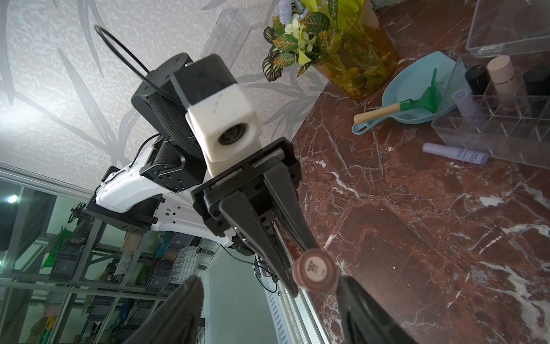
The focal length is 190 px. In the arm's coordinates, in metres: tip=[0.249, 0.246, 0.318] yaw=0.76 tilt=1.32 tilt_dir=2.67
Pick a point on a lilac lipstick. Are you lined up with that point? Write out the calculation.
Lilac lipstick: at (455, 153)
Spot straight below the gripper: (468, 323)
Error right in the picture ≈ 0.091 m (measured parallel to the ground, though from here the point appears left of the landing spot)
Error up in the picture ≈ 0.195 m
Picture right, in the arm's axes = (cos(yaw), sin(yaw)) = (cos(0.76), sin(0.76)) = (0.725, 0.689)
Picture up, in the arm's axes = (-sin(yaw), cos(yaw)) = (-0.689, 0.725)
Move = error right × picture right + error up × picture up = 0.091 × (0.725, 0.689) + 0.195 × (-0.689, 0.725) = (-0.068, 0.204) m
Target = tip + move = (0.249, 0.246) + (-0.068, 0.204) = (0.181, 0.450) m
Length of the move = √((-0.068)² + 0.204²) = 0.215 m
Lined up (within 0.02 m)? 0.215 ≥ 0.02, so no
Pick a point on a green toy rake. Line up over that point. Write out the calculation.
Green toy rake: at (418, 103)
Spot straight below the gripper: (468, 323)
Error right in the picture ≈ 0.094 m (measured parallel to the ground, though from here the point appears left of the landing spot)
Error up in the picture ≈ 0.324 m
Picture right, in the arm's axes = (cos(yaw), sin(yaw)) = (cos(0.76), sin(0.76)) = (0.725, 0.689)
Picture up, in the arm's axes = (-sin(yaw), cos(yaw)) = (-0.689, 0.725)
Move = error right × picture right + error up × picture up = 0.094 × (0.725, 0.689) + 0.324 × (-0.689, 0.725) = (-0.155, 0.300) m
Target = tip + move = (0.249, 0.246) + (-0.155, 0.300) = (0.094, 0.546) m
Length of the move = √((-0.155)² + 0.300²) = 0.338 m
Lined up to begin with (within 0.02 m)? 0.338 ≥ 0.02, so no
